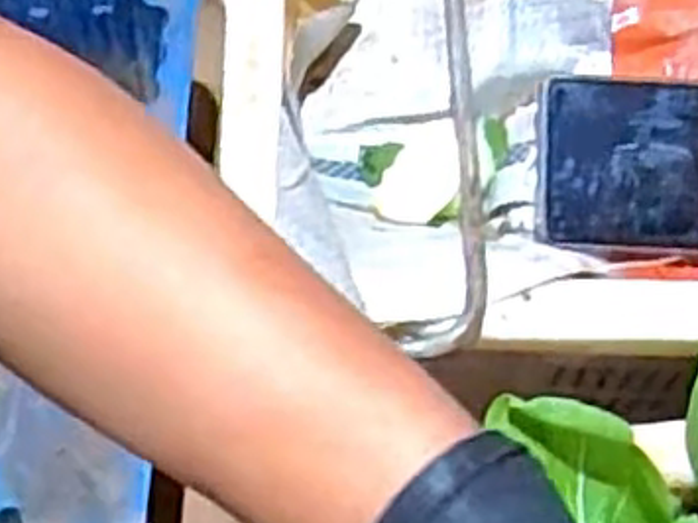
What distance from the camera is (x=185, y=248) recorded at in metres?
0.296

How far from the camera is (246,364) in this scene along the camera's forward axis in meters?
0.277

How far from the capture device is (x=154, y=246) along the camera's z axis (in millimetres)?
295

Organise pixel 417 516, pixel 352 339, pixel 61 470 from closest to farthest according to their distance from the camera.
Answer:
pixel 417 516 → pixel 352 339 → pixel 61 470

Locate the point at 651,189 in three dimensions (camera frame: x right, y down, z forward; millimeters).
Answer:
(131, -31, 516)

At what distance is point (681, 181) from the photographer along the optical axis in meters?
0.516

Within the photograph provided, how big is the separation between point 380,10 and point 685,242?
181 millimetres

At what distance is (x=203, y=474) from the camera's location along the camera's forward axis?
295mm

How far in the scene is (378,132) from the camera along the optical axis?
1.784 feet

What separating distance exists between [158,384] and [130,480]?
549mm

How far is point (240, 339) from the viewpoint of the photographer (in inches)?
11.10

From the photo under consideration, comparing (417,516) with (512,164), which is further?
(512,164)

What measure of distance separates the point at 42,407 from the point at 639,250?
1.616 ft

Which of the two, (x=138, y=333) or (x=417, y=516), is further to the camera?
(x=138, y=333)

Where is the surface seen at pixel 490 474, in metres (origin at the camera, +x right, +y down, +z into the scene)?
(0.030, 0.045, 0.258)

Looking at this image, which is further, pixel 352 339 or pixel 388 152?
pixel 388 152

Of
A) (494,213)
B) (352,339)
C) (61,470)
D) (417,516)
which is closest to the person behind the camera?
(417,516)

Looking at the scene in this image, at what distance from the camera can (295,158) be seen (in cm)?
46.0

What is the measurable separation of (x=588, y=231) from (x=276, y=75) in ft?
0.485

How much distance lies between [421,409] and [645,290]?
223 millimetres

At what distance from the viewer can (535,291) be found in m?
0.467

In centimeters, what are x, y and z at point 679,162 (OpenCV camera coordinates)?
(14.3, -4.3, 51.7)

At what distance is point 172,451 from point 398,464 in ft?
0.215
